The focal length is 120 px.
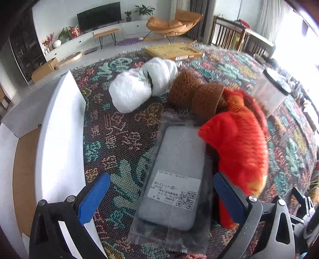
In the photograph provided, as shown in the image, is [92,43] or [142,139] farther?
[92,43]

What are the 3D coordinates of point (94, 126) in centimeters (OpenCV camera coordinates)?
(-13.3, -2.0, 21.7)

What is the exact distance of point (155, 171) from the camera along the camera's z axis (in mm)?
162

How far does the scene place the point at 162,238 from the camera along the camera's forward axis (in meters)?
0.105

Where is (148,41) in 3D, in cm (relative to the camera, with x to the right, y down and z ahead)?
(-23.3, -166.4, 166.6)

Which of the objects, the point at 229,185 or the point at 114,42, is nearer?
the point at 229,185

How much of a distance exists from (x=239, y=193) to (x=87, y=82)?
0.412 meters

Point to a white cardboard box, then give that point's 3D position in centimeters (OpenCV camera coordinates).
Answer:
(59, 127), at (-14.0, -1.3, 12.6)

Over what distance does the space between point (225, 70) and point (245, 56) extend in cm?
39.9

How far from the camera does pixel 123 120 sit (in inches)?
8.84

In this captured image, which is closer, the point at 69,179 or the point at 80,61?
the point at 69,179

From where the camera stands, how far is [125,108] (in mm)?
205

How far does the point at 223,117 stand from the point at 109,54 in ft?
6.712

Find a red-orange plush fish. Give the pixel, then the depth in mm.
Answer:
(239,147), 123 mm

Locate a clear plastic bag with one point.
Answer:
(175, 179)

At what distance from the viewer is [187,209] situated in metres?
0.117

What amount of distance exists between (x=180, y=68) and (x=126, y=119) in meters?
0.234

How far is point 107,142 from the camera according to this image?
20.2 centimetres

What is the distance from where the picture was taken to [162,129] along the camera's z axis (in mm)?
219

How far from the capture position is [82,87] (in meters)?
0.279

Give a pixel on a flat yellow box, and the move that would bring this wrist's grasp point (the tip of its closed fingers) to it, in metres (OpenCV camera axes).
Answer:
(175,51), offset (0.049, -0.329, 0.220)
